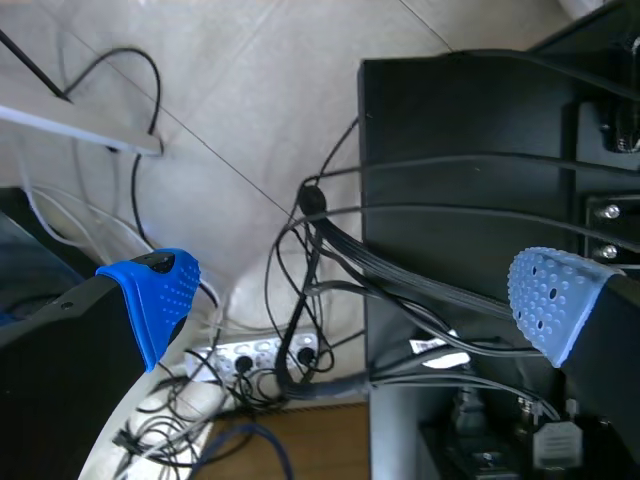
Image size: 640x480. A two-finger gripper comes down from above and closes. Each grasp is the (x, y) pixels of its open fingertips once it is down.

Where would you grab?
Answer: [[394, 145], [397, 181]]

